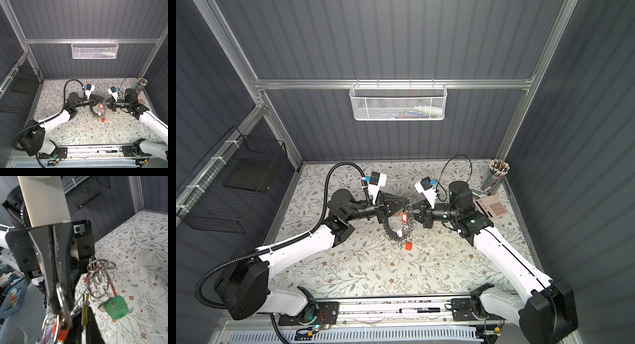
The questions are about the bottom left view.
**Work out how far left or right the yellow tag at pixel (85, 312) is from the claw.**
Right 0.2 centimeters

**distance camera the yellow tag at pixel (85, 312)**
8.0 centimeters

